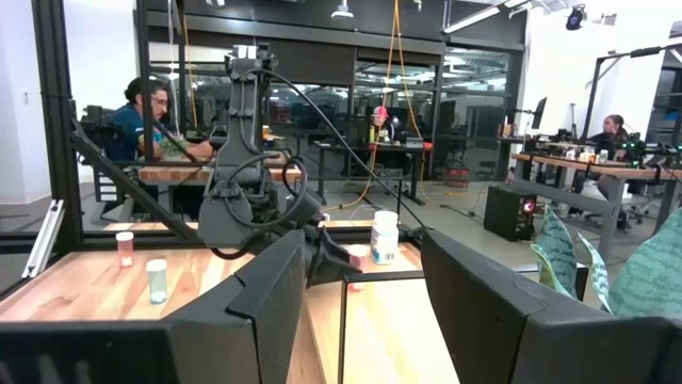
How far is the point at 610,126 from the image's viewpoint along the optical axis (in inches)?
135.23

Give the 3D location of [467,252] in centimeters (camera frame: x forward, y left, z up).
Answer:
(8.7, -3.3, -1.5)

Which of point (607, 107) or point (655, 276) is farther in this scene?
point (607, 107)

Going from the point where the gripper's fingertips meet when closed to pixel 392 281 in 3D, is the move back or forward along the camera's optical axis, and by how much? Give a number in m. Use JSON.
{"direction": "forward", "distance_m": 0.146}

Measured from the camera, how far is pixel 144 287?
0.575m

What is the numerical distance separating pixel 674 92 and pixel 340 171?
4.113 meters

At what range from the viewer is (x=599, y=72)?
3.974m

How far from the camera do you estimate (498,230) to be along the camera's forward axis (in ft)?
11.922

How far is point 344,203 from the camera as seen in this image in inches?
175.35

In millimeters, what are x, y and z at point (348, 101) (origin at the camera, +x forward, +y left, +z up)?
(4475, -166, 1160)

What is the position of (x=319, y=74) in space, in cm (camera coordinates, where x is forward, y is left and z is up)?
(432.3, 20.8, 146.5)

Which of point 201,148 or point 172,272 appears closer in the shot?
point 172,272

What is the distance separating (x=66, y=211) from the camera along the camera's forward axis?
2.228 feet

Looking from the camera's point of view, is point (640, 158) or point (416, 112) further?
point (416, 112)

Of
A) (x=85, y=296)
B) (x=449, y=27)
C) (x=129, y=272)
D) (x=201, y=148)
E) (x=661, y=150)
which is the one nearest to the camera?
(x=85, y=296)

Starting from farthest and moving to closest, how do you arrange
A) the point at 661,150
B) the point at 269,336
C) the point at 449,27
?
1. the point at 449,27
2. the point at 661,150
3. the point at 269,336

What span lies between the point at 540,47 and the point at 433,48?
1.464 m

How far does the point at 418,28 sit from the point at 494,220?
2733 mm

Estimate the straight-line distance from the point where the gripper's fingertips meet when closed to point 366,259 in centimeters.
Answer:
51.1

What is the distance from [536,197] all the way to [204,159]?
3155 millimetres

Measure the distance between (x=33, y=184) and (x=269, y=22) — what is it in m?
3.064

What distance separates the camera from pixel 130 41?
3.608 metres

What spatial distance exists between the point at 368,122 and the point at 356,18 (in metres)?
1.420

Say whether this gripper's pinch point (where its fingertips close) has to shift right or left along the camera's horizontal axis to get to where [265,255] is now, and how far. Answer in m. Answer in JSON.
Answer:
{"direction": "left", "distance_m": 0.028}

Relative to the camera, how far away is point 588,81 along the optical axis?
4.238 metres

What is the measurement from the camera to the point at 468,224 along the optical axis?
3.939 m

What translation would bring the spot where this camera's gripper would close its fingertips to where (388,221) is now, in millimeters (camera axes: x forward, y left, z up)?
(472, -76, -29)
